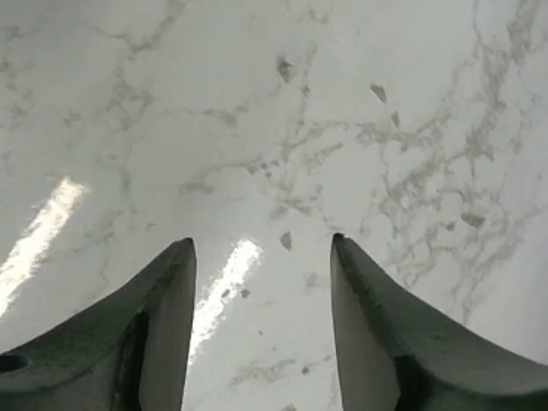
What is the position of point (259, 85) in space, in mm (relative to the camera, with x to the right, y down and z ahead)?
(-7, -54, 264)

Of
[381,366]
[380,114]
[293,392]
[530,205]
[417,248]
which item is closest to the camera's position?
[381,366]

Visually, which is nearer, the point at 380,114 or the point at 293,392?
the point at 380,114

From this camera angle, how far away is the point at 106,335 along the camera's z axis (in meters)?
0.087

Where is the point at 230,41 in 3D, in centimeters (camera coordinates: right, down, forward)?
(-1.9, -7.1, 25.0)

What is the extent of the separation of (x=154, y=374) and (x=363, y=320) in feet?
0.119

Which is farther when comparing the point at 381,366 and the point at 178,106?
the point at 178,106

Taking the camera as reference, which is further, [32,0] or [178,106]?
[178,106]

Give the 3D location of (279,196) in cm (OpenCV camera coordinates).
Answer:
(0.3, -0.5, 28.9)

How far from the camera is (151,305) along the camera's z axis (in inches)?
3.92

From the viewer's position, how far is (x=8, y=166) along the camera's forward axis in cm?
21.4

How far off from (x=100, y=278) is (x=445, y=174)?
0.212m

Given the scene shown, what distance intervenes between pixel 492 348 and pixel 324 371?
271 millimetres

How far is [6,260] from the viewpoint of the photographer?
0.735ft

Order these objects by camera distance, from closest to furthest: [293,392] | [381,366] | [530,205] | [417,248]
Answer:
1. [381,366]
2. [293,392]
3. [417,248]
4. [530,205]

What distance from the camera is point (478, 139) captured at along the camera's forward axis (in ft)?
1.189

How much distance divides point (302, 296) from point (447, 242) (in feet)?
0.370

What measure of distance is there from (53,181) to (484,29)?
255 mm

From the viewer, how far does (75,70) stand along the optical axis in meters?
0.218

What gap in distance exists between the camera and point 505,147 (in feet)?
1.248

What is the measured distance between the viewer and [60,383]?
6.3 centimetres

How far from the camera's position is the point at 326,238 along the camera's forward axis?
1.030ft
